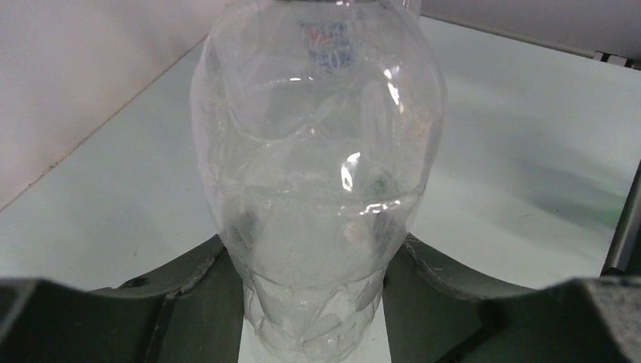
Of the spot at (78, 24) and the spot at (494, 271), the camera is farther from the spot at (78, 24).
The distance between the camera and the spot at (450, 71) comes out to 491 millimetres.
Going straight from the spot at (494, 271) to the spot at (115, 151) covers 563 millimetres.
Relative to the camera, the spot at (481, 72) sits at a depth of 481 millimetres.
